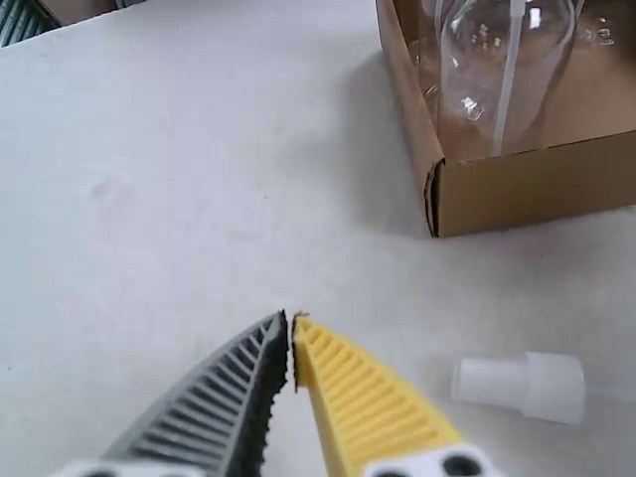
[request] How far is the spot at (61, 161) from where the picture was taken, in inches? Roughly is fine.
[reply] 14 inches
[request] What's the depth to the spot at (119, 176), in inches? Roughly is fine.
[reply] 13 inches
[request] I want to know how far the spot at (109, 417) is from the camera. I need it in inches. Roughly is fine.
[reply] 9 inches
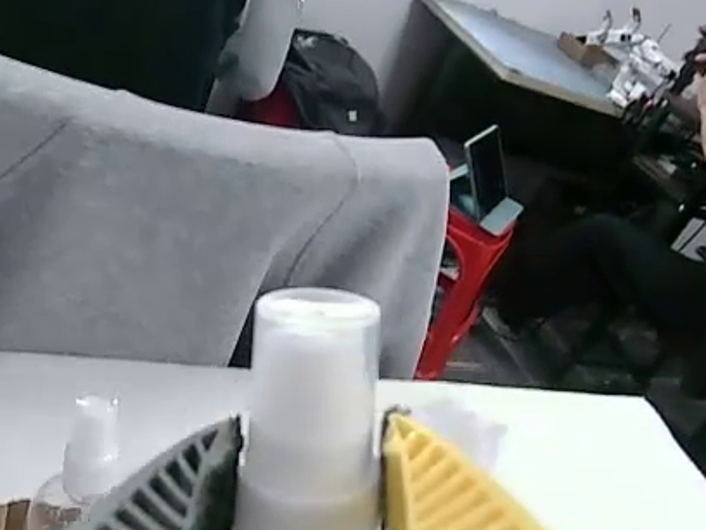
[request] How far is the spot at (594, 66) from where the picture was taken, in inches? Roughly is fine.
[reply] 94 inches
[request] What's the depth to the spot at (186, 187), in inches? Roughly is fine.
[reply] 20 inches
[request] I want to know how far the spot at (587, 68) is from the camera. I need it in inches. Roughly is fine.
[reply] 92 inches
